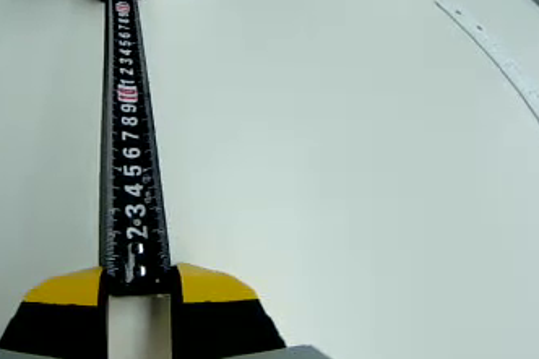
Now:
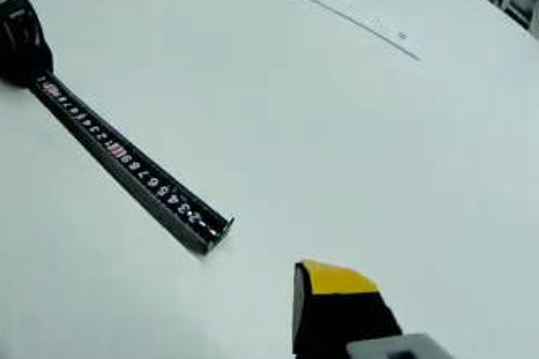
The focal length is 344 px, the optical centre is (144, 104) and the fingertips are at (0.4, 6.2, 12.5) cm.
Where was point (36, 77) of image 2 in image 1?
out of view
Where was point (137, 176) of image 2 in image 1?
[120, 135]
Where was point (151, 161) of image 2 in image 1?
[153, 127]
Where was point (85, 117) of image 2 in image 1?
[129, 46]
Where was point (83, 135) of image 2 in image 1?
[111, 64]
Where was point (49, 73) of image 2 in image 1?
out of view
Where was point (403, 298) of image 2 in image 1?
out of view
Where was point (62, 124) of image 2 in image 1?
[106, 47]
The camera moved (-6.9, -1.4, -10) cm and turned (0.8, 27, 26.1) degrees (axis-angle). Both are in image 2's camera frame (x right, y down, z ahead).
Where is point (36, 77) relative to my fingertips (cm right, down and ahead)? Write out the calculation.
Match in image 1: out of view, so can't triangulate
Depth by eye ≈ 32.7 cm
Right of the camera ≈ -10.6 cm
Down from the camera ≈ -2.7 cm
Offset = (right, down, depth) - fingertips = (-10.6, -2.7, 32.7) - (0.4, 6.2, 12.5) = (-11.0, -8.9, 20.2) cm
Would the fingertips close on that exact spot? no
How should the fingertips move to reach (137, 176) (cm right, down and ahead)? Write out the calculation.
Match in image 1: (120, 135)
Lens distortion: small
Without the rotation = (120, 135) rotated by (-0.8, -27, -26.1) degrees = (-35, 194)
Shift in x = -35 - 137 = -172 px
Pixels from centre = -35 - 144 = -179 px
Depth = (focal length * move right - pixels from centre * move ahead) / shift = (344 * (-6.9) - (-179) * (-10)) / (-172) = (-2373.6 - 1790) / (-172) = -4163.6 / (-172) = 24.2 cm
Right of the camera = (x - centre x) * depth / focal length = (137 - 144) * 24.2 / 344 = -0.5 cm
Down from the camera = (y - centre y) * depth / focal length = (176 - 104) * 24.2 / 344 = 5.1 cm
Offset = (right, down, depth) - fingertips = (-0.5, 5.1, 24.2) - (0.4, 6.2, 12.5) = (-0.9, -1.1, 11.7) cm
Would the fingertips close on that exact spot? no
